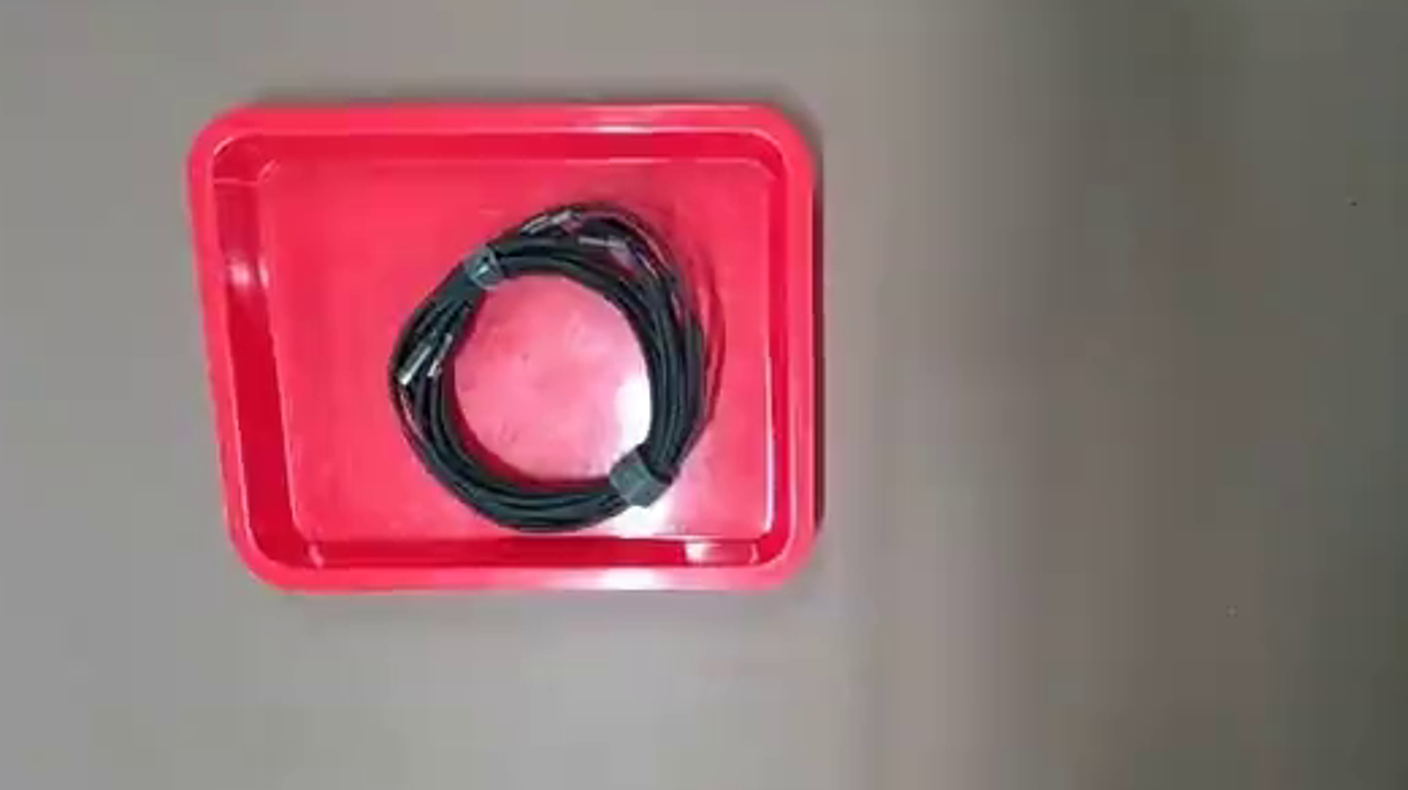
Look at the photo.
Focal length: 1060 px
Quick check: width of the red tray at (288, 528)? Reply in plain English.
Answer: My estimate is 33.6 centimetres.
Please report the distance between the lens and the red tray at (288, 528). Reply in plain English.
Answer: That's 60.9 centimetres.
